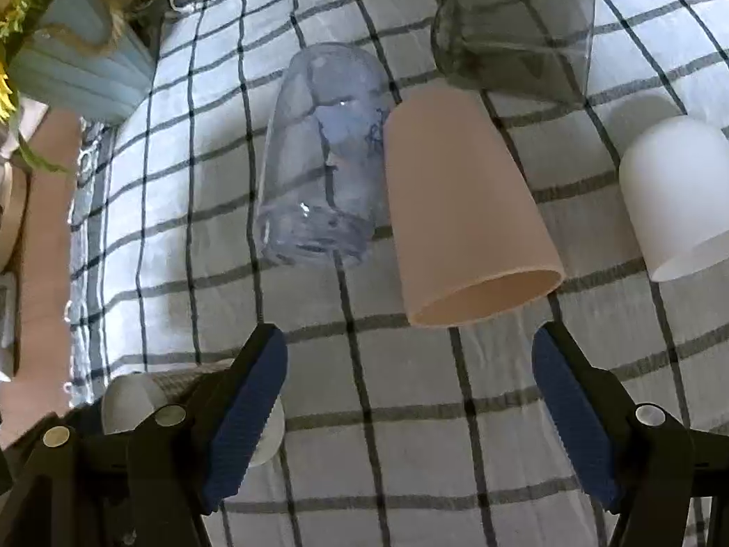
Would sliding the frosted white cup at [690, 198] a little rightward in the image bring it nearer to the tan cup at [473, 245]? No
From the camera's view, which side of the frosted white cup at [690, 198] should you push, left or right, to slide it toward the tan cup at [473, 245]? Right
